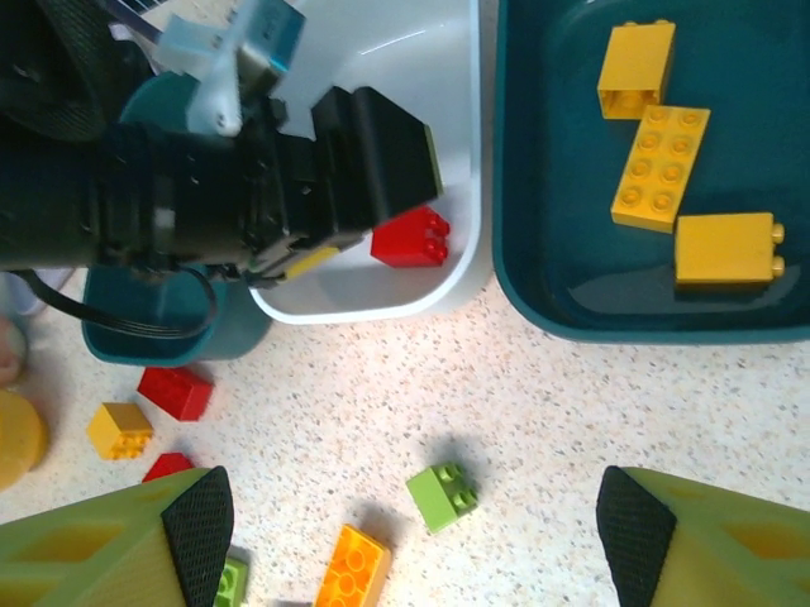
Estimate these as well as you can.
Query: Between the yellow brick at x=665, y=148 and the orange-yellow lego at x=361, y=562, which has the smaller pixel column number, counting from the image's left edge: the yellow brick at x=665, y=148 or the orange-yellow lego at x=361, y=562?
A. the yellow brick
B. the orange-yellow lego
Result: B. the orange-yellow lego
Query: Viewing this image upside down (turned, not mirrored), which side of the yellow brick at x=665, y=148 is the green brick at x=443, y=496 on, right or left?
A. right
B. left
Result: A. right
